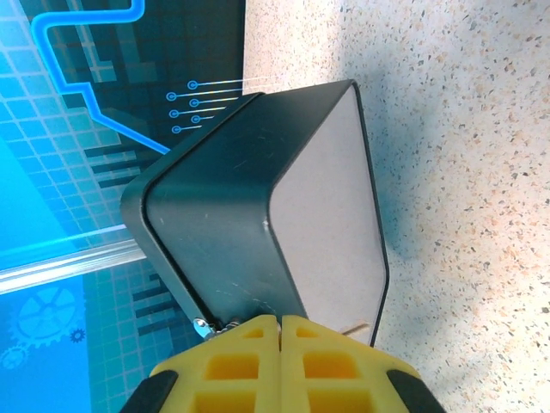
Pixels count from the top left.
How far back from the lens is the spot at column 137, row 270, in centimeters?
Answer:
84.5 cm, roughly.
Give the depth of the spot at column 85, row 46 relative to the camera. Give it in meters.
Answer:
I'd say 0.486 m.
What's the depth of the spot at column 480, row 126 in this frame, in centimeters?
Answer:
18.8 cm.
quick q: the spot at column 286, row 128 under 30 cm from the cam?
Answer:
Yes.
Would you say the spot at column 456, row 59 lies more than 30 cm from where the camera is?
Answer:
No.
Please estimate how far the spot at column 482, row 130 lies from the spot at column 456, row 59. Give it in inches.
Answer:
roughly 1.7 in
